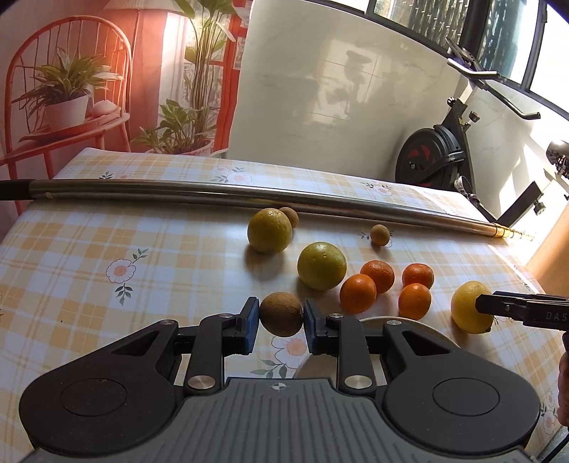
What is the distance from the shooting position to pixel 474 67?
2.656 ft

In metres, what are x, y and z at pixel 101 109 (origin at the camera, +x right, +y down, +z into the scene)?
(-0.525, -0.391, 0.583)

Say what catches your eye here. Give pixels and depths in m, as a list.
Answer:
- brown fruit (281, 314): 0.132 m

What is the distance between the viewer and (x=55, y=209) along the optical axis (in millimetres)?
257

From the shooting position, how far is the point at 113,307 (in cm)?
19.3

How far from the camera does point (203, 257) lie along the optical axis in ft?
0.856

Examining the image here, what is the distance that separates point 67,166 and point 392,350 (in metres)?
0.517

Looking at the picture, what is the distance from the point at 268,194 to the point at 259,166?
0.453 feet

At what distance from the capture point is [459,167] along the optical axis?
97.2 centimetres

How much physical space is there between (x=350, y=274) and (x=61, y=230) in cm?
34.4

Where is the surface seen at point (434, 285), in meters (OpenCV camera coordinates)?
(0.199, 0.056, 0.297)

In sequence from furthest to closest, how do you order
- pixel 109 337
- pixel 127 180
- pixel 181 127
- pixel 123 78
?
pixel 181 127
pixel 123 78
pixel 127 180
pixel 109 337

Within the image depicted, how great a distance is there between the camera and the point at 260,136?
133.3 centimetres

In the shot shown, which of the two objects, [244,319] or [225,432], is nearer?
[225,432]

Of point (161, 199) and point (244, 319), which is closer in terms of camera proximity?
point (244, 319)

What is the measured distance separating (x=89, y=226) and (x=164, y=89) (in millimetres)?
709

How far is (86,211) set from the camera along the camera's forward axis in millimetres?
270

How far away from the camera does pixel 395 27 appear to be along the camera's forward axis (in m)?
0.986
